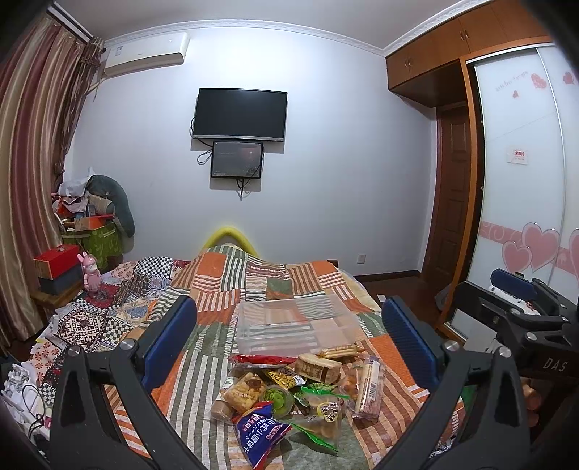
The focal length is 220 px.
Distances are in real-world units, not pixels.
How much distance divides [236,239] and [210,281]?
972 millimetres

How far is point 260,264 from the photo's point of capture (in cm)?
112.1

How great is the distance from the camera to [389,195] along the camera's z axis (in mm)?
2052

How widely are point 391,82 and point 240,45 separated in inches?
59.67

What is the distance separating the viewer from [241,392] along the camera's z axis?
0.280 meters

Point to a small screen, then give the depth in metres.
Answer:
(237, 159), 1.610 metres

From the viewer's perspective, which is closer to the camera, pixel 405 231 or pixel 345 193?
pixel 345 193

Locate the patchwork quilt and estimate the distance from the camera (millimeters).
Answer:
(224, 278), 882 millimeters

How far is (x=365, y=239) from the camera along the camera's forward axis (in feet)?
6.901

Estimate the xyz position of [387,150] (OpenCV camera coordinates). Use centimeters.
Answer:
(96.1, -82.6, 194.0)

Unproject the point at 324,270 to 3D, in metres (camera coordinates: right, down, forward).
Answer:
(0.154, 0.168, 1.005)

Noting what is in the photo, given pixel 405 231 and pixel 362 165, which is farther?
pixel 405 231

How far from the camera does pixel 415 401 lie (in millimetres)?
248

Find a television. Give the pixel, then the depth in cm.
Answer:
(241,114), 153.9 cm

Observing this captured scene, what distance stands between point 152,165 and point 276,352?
1766 millimetres

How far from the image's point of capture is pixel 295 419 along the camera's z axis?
0.259m

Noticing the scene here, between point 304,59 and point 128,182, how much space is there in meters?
1.904

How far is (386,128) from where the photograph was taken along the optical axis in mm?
1887

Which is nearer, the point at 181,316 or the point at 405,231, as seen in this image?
the point at 181,316

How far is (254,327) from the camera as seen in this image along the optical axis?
1.800 ft
